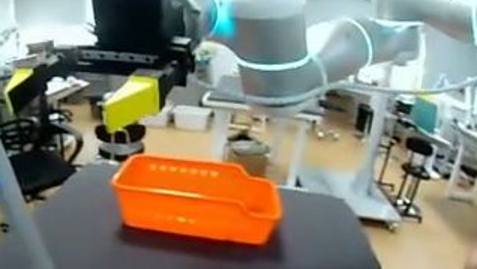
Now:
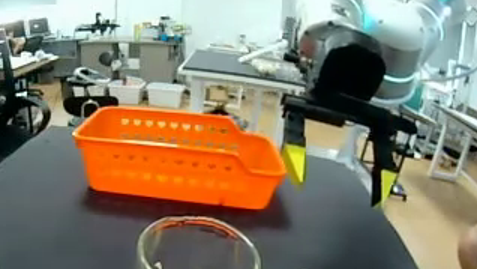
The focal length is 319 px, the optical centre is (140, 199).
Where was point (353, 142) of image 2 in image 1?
[370, 165]
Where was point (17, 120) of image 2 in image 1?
[50, 146]
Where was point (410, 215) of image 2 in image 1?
[423, 237]
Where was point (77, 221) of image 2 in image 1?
[113, 251]
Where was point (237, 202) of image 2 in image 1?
[241, 238]
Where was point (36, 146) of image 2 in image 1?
[77, 183]
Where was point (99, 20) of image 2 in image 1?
hidden
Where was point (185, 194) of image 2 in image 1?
[199, 231]
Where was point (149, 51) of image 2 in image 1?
hidden
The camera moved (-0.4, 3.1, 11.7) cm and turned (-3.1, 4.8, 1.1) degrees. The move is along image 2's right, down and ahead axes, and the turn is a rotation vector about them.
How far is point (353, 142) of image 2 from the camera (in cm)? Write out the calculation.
Same point in image 1: (370, 165)
Lens distortion: too large to triangulate
Estimated depth ≈ 198.8 cm
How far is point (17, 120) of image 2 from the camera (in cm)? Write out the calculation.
Same point in image 1: (50, 146)
Lens distortion: too large to triangulate
Estimated depth ≈ 165.8 cm
